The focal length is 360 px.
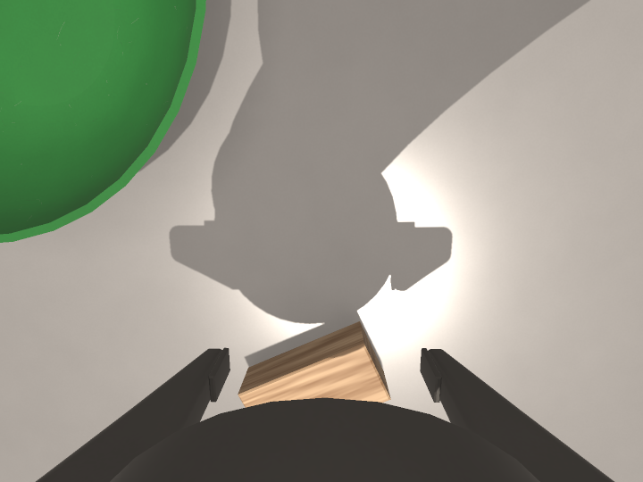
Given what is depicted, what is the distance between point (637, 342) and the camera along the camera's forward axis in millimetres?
179

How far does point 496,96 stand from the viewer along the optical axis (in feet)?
0.509

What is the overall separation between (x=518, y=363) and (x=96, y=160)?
21.7cm

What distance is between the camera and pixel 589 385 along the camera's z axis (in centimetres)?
18.4

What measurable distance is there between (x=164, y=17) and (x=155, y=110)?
0.037 m

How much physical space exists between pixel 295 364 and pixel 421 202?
3.74 inches

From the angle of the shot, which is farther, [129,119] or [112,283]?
[112,283]

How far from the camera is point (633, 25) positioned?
148 millimetres

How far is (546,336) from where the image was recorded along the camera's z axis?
0.179 m

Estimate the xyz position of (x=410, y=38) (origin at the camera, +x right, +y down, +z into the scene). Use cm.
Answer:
(3.7, -8.5, 15.1)

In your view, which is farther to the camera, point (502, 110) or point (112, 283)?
point (112, 283)

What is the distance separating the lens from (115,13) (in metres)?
0.148

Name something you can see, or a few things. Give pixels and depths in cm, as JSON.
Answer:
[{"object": "block", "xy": [320, 371], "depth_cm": 16.0}]

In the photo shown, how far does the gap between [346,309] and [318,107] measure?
0.314 feet

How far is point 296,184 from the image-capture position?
16.5cm

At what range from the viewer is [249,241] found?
17.2 centimetres

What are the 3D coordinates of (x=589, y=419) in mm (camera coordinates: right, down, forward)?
(141, 94, 189)
